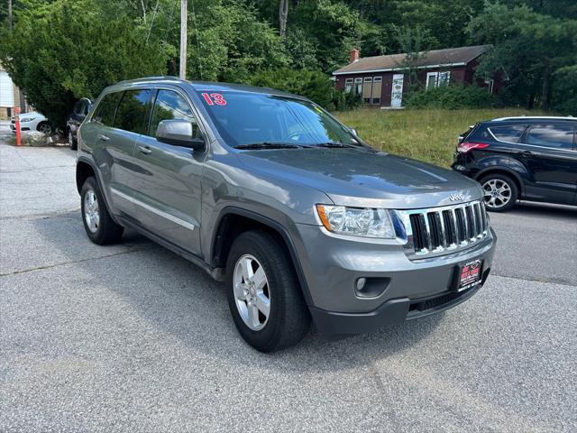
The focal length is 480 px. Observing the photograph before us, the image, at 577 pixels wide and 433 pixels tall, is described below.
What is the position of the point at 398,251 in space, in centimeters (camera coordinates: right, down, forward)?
(63, 20, 270)

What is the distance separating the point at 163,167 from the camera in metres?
4.01

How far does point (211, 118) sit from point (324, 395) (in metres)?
2.18

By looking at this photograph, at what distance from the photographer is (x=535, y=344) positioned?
11.4ft

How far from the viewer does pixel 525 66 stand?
26.3 m

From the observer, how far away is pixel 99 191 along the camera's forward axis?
5277mm

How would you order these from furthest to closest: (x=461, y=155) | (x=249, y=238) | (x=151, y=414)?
1. (x=461, y=155)
2. (x=249, y=238)
3. (x=151, y=414)

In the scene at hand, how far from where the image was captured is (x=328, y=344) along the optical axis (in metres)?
3.34

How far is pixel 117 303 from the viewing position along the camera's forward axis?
393 centimetres

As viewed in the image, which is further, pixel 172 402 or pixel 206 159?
pixel 206 159

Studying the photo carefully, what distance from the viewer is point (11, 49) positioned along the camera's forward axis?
57.9 ft

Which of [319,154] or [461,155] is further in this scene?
[461,155]

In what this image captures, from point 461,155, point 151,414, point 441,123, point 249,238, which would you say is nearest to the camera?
point 151,414

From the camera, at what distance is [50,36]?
54.9ft

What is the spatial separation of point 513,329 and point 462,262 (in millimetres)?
1153

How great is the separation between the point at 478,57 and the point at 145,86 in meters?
32.2

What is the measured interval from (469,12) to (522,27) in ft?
69.6

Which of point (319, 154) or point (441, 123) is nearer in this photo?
point (319, 154)

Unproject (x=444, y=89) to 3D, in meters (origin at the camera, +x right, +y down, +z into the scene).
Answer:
(9.91, -8.02, 30.19)

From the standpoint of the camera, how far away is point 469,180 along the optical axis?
349cm

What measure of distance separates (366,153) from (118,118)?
2749 mm

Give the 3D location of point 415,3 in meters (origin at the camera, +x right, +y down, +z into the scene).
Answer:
(11.34, -19.08, 42.66)

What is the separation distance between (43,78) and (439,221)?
17.6 meters
